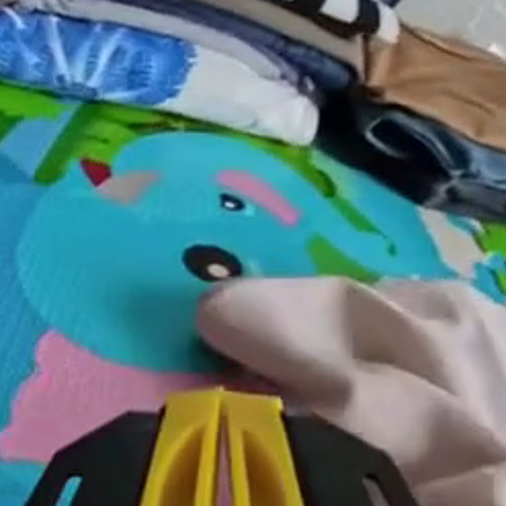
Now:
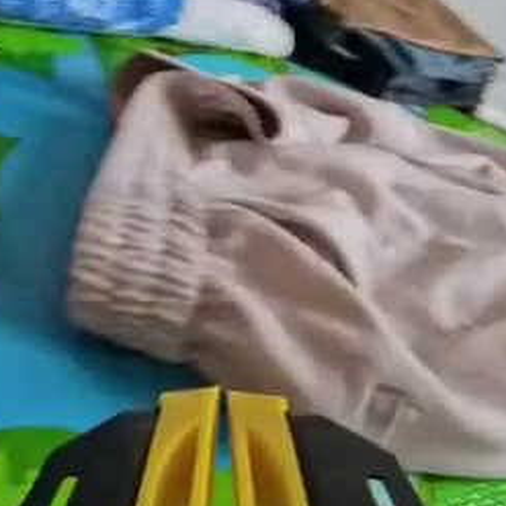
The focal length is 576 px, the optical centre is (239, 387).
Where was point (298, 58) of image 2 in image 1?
[325, 148]
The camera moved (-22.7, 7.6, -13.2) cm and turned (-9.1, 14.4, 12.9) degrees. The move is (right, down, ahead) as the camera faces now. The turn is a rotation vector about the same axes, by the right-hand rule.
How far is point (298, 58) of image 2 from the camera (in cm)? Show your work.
Same point in image 1: (325, 148)
Lens distortion: too large to triangulate
Depth by eye ≈ 79.7 cm
